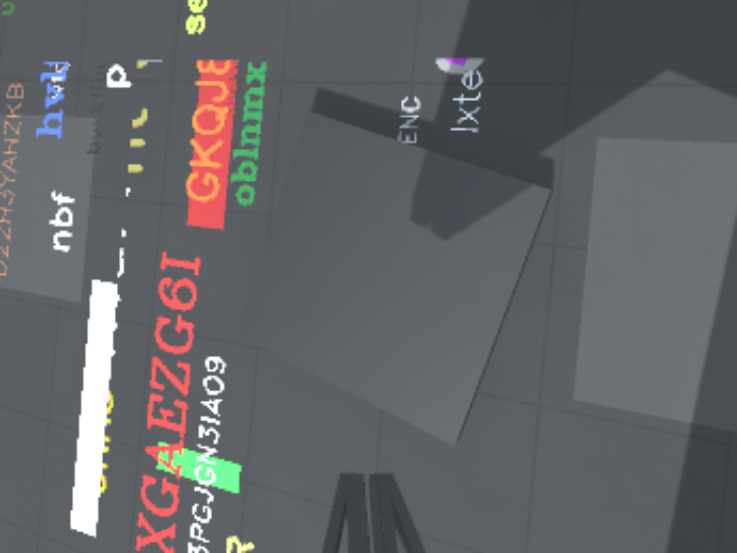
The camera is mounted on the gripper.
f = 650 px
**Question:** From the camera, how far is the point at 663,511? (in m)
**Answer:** 0.173 m

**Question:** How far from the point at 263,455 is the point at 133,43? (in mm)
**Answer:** 146 mm

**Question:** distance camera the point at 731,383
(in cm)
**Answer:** 16.6 cm

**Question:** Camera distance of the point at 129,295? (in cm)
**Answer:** 22.3 cm

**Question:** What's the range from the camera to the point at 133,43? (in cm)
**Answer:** 21.6 cm

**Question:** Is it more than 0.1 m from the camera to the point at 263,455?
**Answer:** yes

